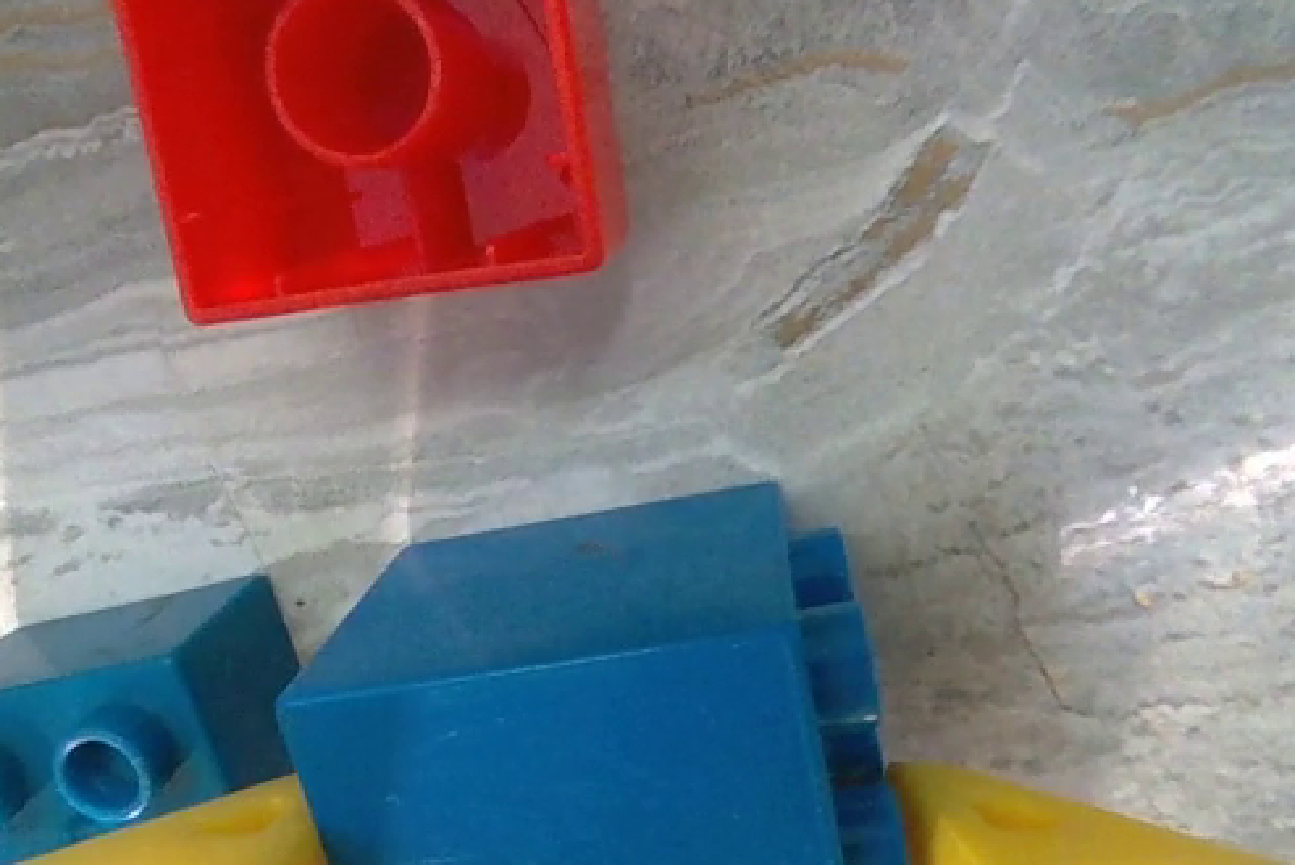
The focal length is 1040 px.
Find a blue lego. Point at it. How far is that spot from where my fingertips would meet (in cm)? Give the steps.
Where the fingertips would meet: pixel (618, 823), depth ≈ 9.3 cm
Blue lego: pixel (581, 737), depth ≈ 7.3 cm
Forward = object depth - fingertip depth = 7.3 - 9.3 = -2.0 cm
Right of the fingertips ≈ -0.3 cm
Down from the fingertips ≈ -1.4 cm
Total distance = √(forward² + right² + down²) = √((-2.0)² + (-0.3)² + (-1.4)²) = 2.5 cm
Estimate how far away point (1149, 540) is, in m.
0.095
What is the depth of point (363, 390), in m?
0.101
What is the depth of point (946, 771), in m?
0.086
